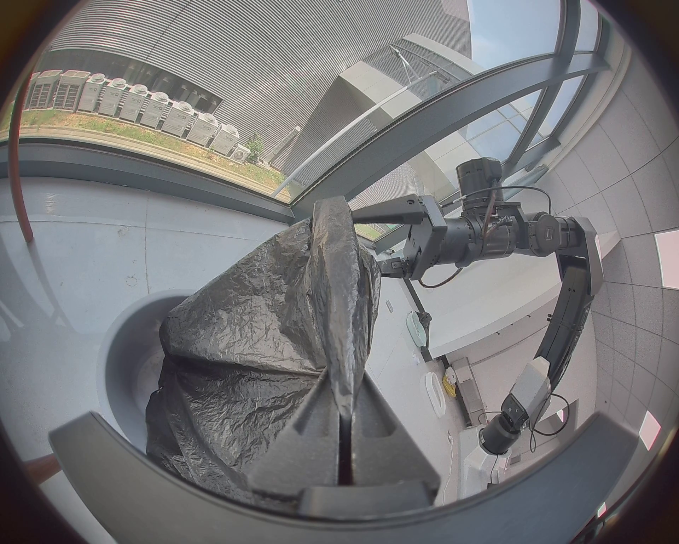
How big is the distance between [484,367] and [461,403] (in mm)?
834

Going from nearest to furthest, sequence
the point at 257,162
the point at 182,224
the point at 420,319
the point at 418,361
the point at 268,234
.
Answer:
the point at 182,224
the point at 257,162
the point at 268,234
the point at 418,361
the point at 420,319

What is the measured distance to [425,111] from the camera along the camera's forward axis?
583 millimetres

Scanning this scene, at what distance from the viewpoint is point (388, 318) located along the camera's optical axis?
1.48m

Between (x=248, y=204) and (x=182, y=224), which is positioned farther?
(x=248, y=204)

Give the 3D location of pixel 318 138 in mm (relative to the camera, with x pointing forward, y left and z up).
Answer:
(615, 82, 521)

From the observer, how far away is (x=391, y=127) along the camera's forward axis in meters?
0.66

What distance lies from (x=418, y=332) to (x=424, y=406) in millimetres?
805

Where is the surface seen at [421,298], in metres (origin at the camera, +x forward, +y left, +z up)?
(2.877, -1.357, -0.440)

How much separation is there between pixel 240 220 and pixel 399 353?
1353 millimetres

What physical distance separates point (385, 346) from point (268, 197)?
3.736 ft

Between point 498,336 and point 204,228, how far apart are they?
377.9cm

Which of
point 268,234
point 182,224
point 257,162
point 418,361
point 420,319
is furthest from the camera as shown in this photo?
point 420,319

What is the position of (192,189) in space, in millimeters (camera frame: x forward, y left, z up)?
(447, 463, 260)

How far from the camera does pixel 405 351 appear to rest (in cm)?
145.6

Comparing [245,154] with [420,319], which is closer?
[245,154]

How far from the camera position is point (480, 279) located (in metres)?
2.40

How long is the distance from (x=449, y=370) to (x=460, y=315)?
3.297 feet

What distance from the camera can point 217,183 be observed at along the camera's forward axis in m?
0.54

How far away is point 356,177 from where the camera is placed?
0.75 m

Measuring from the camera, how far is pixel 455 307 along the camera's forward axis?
2.55m

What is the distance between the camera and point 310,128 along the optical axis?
0.56 metres

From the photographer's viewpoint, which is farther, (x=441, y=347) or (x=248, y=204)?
(x=441, y=347)
